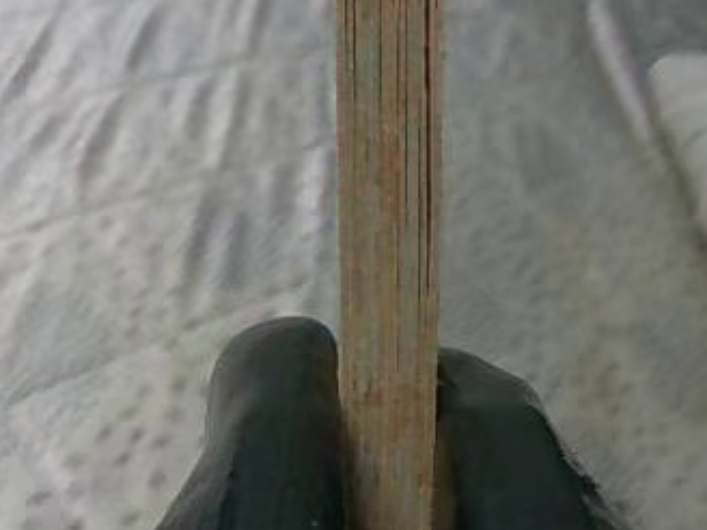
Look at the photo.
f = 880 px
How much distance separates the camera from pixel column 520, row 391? 8.2 cm
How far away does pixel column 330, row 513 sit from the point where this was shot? 6.4 cm
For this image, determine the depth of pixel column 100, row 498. 39.5 cm
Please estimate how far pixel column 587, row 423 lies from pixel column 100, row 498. 28.3 cm
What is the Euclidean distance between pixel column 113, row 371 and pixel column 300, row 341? 38.0 cm
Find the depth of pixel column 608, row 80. 81.3 cm
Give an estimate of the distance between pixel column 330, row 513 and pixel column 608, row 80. 80.5 cm
